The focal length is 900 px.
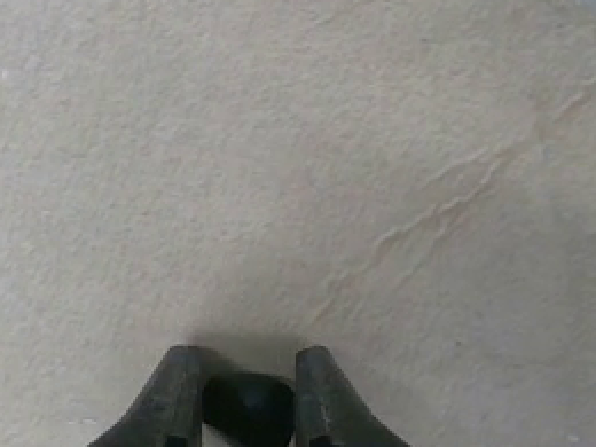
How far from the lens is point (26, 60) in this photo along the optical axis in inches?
5.32

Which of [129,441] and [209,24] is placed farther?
[209,24]

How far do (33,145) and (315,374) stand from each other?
56 mm

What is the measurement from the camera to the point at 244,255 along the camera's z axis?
0.479 ft

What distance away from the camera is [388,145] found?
14.2 cm

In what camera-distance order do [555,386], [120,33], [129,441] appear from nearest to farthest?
[129,441], [120,33], [555,386]

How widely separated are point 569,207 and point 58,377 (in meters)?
0.089

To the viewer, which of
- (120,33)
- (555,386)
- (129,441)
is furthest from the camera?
(555,386)

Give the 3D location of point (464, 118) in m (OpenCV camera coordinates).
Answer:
(0.025, -0.016, 0.141)

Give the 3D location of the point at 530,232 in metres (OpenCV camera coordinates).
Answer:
(0.037, 0.002, 0.147)

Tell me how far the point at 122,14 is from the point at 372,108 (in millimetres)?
40

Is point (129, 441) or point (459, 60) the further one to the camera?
point (459, 60)

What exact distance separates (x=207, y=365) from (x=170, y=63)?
0.166 feet

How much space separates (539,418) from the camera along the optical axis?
6.19 inches

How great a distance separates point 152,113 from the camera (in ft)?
0.454

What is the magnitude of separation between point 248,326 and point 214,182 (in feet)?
0.083

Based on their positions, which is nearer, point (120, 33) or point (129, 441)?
point (129, 441)

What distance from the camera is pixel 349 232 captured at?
146 millimetres

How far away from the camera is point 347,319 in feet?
0.492

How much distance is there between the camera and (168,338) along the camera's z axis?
0.149 m

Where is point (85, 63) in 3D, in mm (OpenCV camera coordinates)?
(-32, -24, 136)

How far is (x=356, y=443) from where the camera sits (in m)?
0.100
